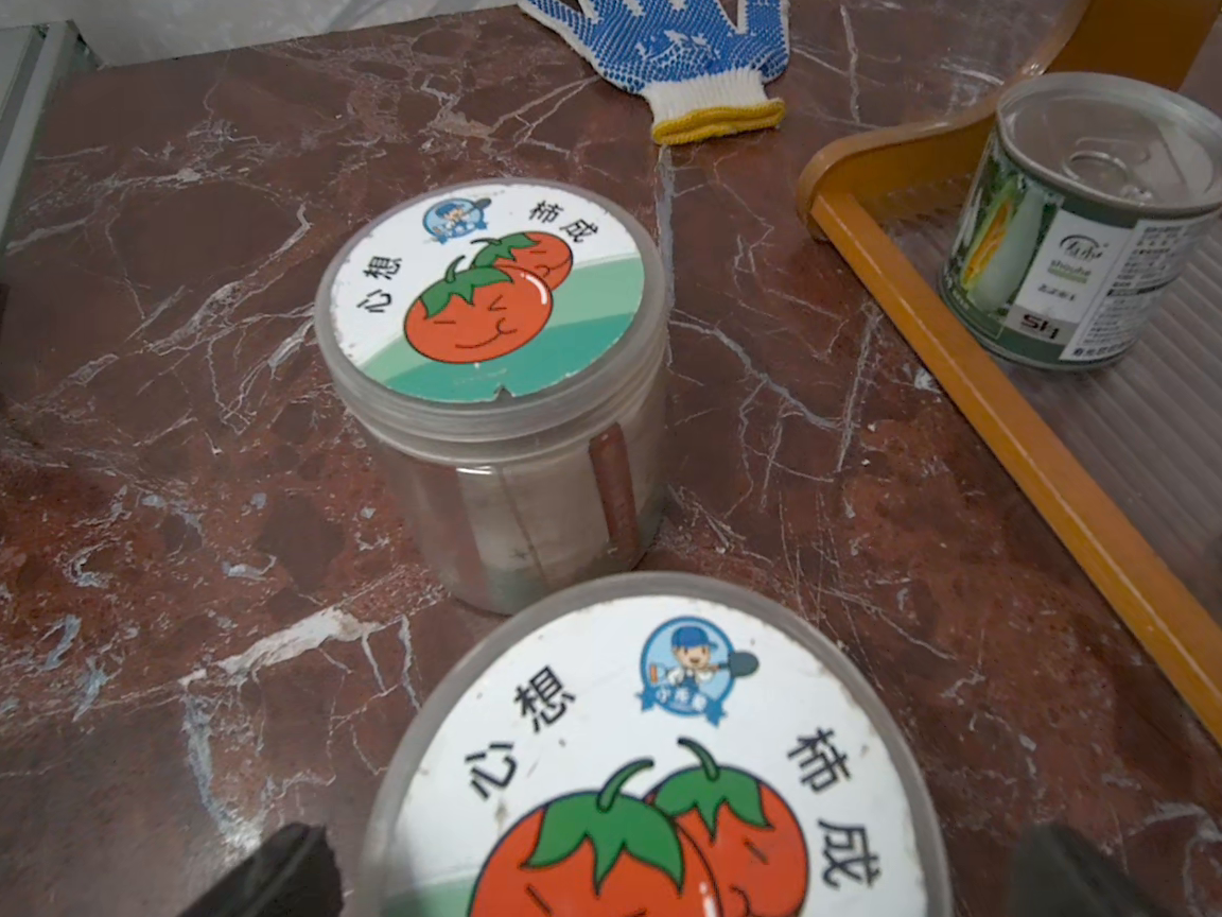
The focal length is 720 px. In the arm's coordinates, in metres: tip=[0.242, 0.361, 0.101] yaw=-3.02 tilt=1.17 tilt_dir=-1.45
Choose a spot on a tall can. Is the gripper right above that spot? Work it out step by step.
Tall can: pixel (1114, 168)
Where the gripper would land: (675, 865)
Gap right in the picture ≈ 0.134 m
Gap up in the picture ≈ 0.181 m
Picture right, in the arm's axes = (cos(yaw), sin(yaw)) = (cos(-3.02), sin(-3.02)) = (-0.993, -0.121)
Picture up, in the arm's axes = (-sin(yaw), cos(yaw)) = (0.121, -0.993)
Move = gap right × picture right + gap up × picture up = 0.134 × (-0.993, -0.121) + 0.181 × (0.121, -0.993) = (-0.111, -0.196) m
New position = tip + move = (0.242, 0.361) + (-0.111, -0.196) = (0.131, 0.165) m
Length of the move = √((-0.111)² + (-0.196)²) = 0.225 m
Lined up (within 0.02 m)? 0.225 ≥ 0.02, so no
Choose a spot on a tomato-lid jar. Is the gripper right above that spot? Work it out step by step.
Tomato-lid jar: pixel (492, 300)
Where the gripper would land: (675, 865)
Gap right in the picture ≈ -0.044 m
Gap up in the picture ≈ 0.111 m
Picture right, in the arm's axes = (cos(yaw), sin(yaw)) = (cos(-3.02), sin(-3.02)) = (-0.993, -0.121)
Picture up, in the arm's axes = (-sin(yaw), cos(yaw)) = (0.121, -0.993)
Move = gap right × picture right + gap up × picture up = -0.044 × (-0.993, -0.121) + 0.111 × (0.121, -0.993) = (0.057, -0.105) m
New position = tip + move = (0.242, 0.361) + (0.057, -0.105) = (0.299, 0.256) m
Length of the move = √(0.057² + (-0.105)²) = 0.119 m
Lined up (within 0.02 m)? 0.119 ≥ 0.02, so no
